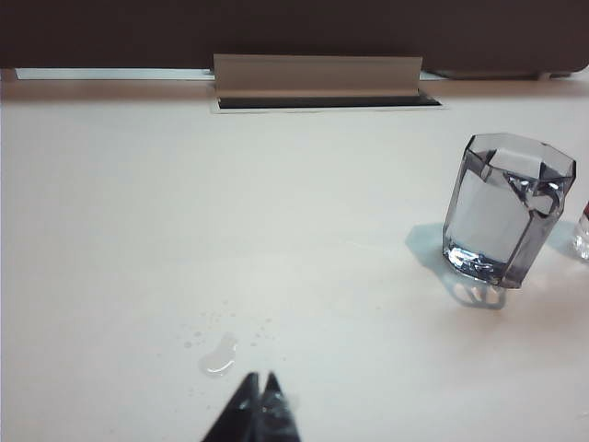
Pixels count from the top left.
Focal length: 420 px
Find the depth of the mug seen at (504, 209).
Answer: 30 centimetres
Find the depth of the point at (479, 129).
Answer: 64 centimetres
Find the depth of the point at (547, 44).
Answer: 86 centimetres
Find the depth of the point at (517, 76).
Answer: 91 centimetres
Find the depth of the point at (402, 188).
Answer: 48 centimetres
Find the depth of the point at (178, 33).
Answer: 68 centimetres
